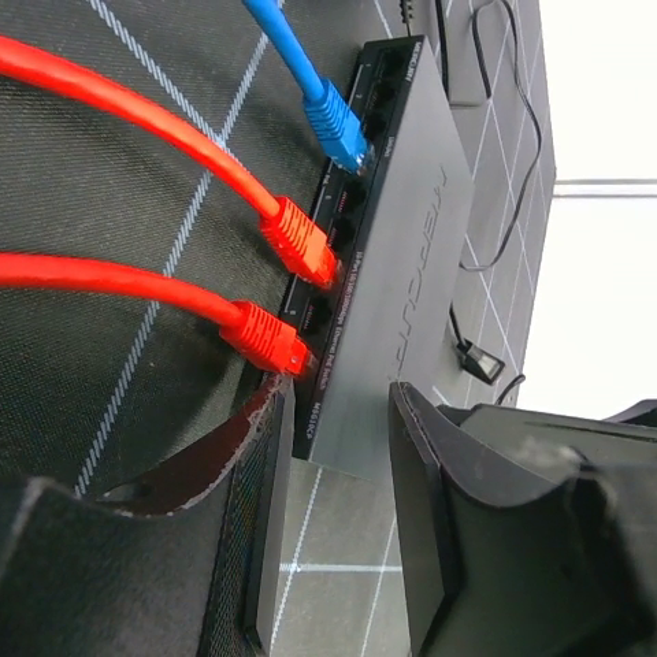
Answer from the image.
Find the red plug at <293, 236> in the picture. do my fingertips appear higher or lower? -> Lower
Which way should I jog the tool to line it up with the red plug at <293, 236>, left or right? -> Left
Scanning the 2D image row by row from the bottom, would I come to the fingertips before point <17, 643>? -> No
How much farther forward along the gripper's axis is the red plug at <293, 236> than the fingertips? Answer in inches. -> 1.5 inches
